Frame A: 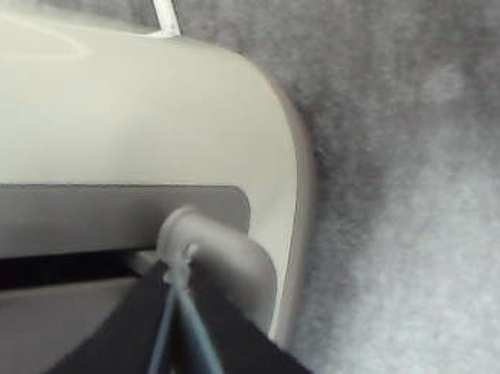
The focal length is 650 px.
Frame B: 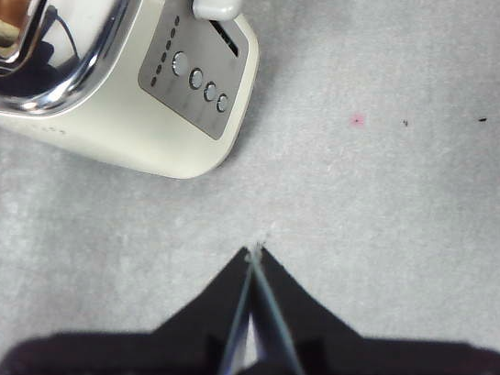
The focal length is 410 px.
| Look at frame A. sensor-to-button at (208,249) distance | 13.8 cm. |
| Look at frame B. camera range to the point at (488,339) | 27.8 cm. |
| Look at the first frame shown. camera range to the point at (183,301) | 11.1 cm. |
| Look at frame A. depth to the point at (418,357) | 18.9 cm. |
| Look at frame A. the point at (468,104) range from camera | 17.6 cm. |
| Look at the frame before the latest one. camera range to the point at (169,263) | 12.8 cm. |
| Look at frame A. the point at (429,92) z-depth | 18.2 cm. |
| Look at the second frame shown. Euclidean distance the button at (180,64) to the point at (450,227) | 21.9 cm. |
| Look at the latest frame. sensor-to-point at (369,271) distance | 31.1 cm. |
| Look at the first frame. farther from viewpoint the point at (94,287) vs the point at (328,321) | The point at (328,321). |
